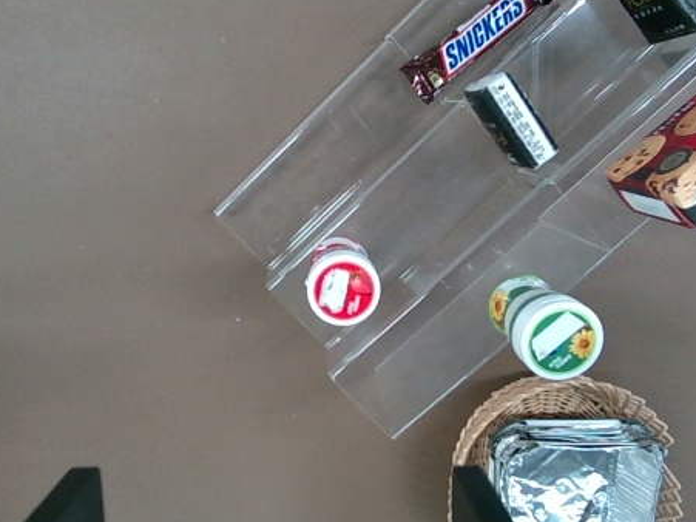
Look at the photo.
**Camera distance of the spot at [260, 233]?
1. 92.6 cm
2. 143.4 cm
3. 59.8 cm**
3

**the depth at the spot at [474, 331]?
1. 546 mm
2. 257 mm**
1

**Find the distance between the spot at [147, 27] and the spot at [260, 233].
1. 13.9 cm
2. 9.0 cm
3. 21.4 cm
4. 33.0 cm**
3

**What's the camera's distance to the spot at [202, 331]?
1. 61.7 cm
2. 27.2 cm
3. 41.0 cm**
1

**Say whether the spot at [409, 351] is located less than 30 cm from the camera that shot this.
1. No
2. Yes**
1

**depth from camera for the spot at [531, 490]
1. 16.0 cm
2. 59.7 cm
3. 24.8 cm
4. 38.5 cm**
2

